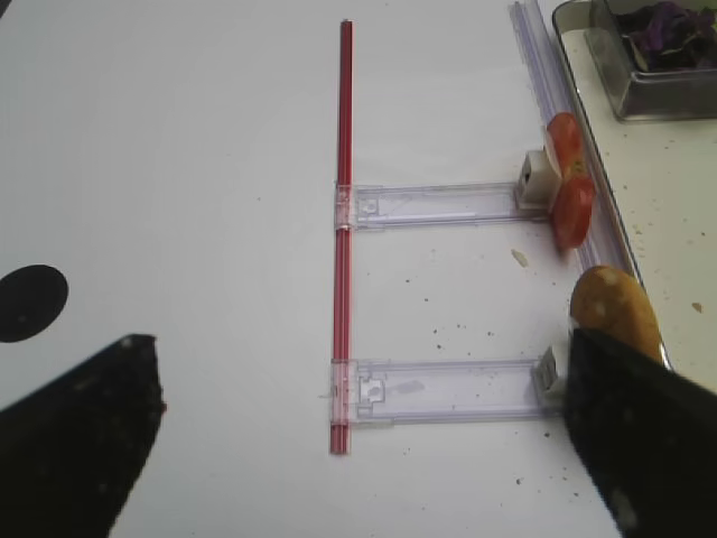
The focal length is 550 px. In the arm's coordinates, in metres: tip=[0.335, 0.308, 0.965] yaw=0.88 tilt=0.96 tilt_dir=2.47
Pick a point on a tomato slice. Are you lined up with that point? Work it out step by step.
Tomato slice: at (571, 215)
Going straight down, the gripper lands at: (372, 505)
Gap right in the picture ≈ 0.122 m
Gap up in the picture ≈ 0.148 m
Picture right, in the arm's axes = (cos(yaw), sin(yaw)) = (cos(0.88), sin(0.88)) = (0.637, 0.771)
Picture up, in the arm's axes = (-sin(yaw), cos(yaw)) = (-0.771, 0.637)
Move = gap right × picture right + gap up × picture up = 0.122 × (0.637, 0.771) + 0.148 × (-0.771, 0.637) = (-0.036, 0.188) m
Target = tip + move = (0.335, 0.308) + (-0.036, 0.188) = (0.299, 0.496) m
Distance to move = √((-0.036)² + 0.188²) = 0.191 m
Lined up (within 0.02 m)? 0.191 ≥ 0.02, so no
